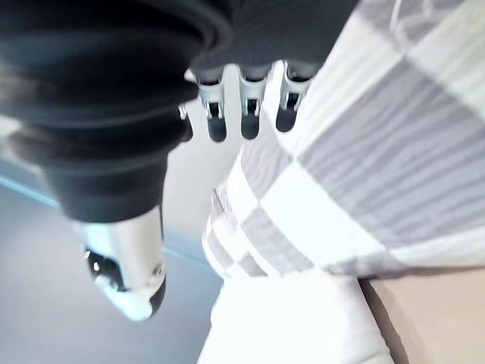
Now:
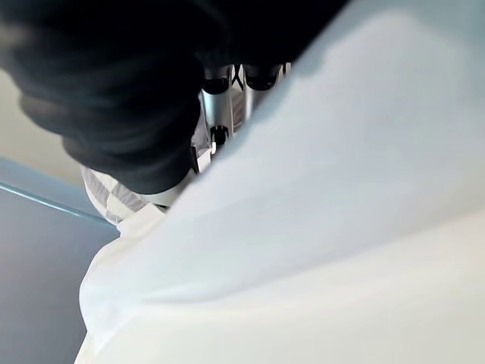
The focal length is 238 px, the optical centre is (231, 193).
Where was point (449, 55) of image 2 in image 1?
out of view
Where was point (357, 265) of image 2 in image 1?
out of view
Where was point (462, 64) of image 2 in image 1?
out of view
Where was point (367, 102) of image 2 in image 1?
out of view
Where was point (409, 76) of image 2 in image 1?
out of view
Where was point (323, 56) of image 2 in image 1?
out of view
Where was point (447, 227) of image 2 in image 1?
out of view
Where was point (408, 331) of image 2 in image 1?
out of view
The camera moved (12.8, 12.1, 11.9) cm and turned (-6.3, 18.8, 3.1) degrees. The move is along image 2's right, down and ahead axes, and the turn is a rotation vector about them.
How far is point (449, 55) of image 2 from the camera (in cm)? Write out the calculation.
Match in image 1: out of view, so can't triangulate
Estimated depth ~ 7.9 cm
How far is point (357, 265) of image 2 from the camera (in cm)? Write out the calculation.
Match in image 1: out of view, so can't triangulate
Estimated depth ~ 9.8 cm
